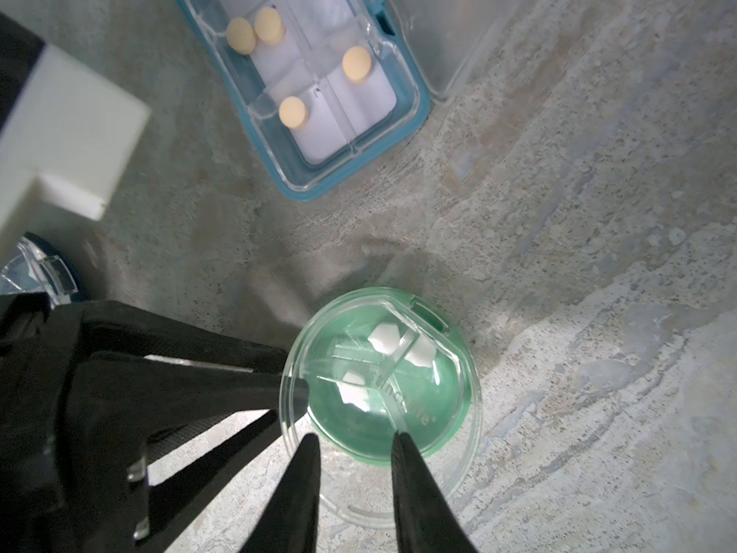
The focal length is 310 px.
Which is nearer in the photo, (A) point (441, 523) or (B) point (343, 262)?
(A) point (441, 523)

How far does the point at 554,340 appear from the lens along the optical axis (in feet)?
0.489

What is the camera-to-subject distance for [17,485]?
0.200 ft

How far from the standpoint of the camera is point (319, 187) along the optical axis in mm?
124

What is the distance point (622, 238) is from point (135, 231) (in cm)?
22.9

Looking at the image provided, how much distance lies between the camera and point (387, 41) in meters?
0.118

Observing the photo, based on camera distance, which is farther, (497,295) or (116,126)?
(497,295)

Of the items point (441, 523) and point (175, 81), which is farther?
point (175, 81)

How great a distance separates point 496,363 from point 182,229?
166 mm

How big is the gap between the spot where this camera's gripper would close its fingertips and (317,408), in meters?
0.051

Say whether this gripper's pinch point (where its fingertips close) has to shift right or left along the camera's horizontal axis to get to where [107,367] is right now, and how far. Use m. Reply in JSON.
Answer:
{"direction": "left", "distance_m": 0.064}

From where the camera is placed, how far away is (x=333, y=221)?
14.5 centimetres

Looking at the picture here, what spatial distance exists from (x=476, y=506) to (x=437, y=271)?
0.116 metres

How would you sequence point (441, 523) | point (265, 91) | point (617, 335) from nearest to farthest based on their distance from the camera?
point (441, 523)
point (265, 91)
point (617, 335)

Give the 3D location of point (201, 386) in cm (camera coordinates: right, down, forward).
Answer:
(-5.2, 3.2, 9.3)

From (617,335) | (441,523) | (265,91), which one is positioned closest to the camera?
(441,523)

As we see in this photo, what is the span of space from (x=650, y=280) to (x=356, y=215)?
0.130 meters

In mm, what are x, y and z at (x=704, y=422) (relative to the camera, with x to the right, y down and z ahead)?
(151, 62, 151)

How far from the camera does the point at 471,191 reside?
140 mm

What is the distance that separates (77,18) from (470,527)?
1.007ft

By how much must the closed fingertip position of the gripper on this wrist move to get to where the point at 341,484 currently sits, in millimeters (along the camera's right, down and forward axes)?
(-10, 55, 73)

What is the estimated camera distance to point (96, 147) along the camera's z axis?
2.63 inches

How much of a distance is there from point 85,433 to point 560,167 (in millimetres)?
180

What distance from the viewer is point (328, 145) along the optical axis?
133 mm

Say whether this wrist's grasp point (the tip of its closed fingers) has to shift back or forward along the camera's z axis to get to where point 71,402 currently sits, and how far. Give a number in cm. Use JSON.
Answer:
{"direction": "back", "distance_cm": 2.7}

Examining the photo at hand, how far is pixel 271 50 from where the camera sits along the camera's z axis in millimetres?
131

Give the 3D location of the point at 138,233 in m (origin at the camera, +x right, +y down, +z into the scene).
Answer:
(-0.119, -0.021, 0.152)
